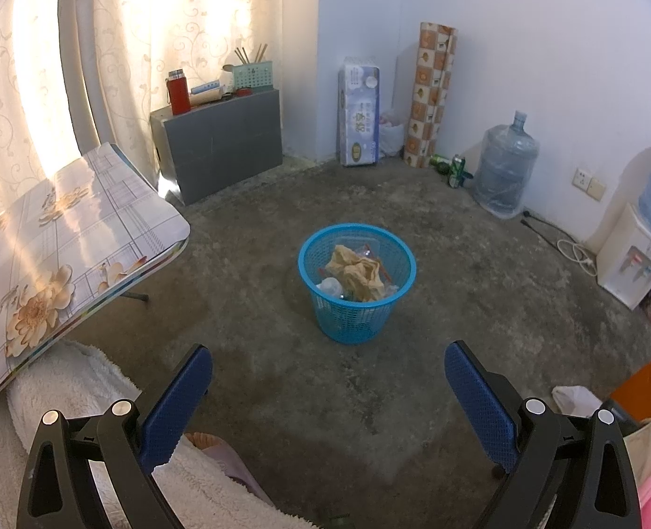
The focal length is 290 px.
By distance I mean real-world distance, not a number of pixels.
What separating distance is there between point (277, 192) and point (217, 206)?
0.26 meters

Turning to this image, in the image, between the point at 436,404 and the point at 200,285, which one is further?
the point at 200,285

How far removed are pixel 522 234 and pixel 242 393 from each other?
46.89 inches

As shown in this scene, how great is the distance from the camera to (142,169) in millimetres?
1036

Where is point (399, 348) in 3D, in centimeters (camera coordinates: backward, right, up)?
(-66.1, 17.9, -20.3)

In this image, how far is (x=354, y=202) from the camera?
1.13m

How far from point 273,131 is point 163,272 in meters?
0.80

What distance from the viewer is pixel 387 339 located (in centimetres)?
68.0

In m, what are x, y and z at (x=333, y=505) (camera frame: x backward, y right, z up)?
(-0.403, 0.013, -0.456)

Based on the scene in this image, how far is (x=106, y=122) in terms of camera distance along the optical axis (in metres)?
0.79

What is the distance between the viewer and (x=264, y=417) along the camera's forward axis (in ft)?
1.77

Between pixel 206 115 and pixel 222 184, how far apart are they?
33.0 cm

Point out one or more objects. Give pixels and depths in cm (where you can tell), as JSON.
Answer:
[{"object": "blue mesh waste basket", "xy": [357, 288]}, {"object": "dispenser", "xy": [632, 259]}, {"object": "grey box", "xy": [222, 142], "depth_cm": 107.8}]

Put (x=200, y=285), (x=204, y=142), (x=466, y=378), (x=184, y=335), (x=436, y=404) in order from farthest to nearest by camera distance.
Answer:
(x=204, y=142) > (x=200, y=285) > (x=184, y=335) > (x=436, y=404) > (x=466, y=378)

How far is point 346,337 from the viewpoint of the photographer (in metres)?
0.64

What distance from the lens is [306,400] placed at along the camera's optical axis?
0.57 meters

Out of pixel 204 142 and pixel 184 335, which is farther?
pixel 204 142

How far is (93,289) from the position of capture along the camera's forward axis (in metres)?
0.18
